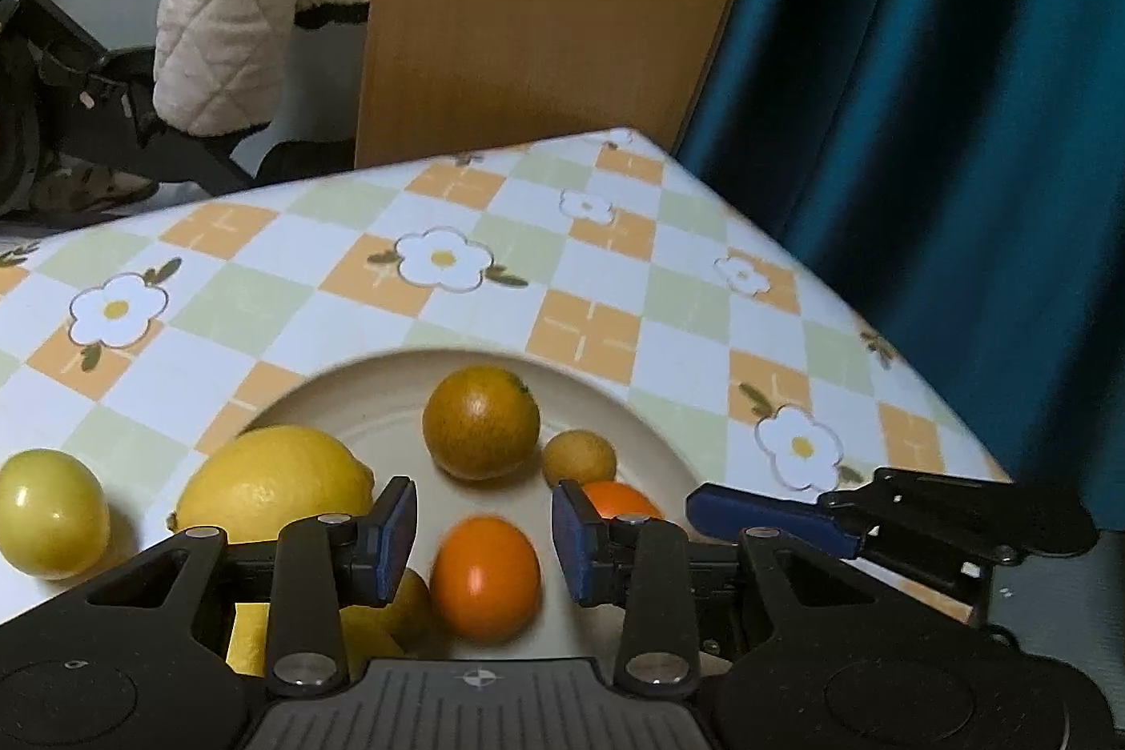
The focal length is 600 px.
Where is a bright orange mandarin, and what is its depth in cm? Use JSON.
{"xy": [485, 579], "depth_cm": 17.1}
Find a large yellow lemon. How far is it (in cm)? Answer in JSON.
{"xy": [274, 487], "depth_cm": 15.8}
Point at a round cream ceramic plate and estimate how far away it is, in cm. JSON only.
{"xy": [616, 421], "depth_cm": 23.8}
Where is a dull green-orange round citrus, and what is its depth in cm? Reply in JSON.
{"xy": [480, 423], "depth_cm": 20.6}
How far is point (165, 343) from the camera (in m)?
0.26
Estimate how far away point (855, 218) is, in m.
0.43
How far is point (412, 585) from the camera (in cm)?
17.4
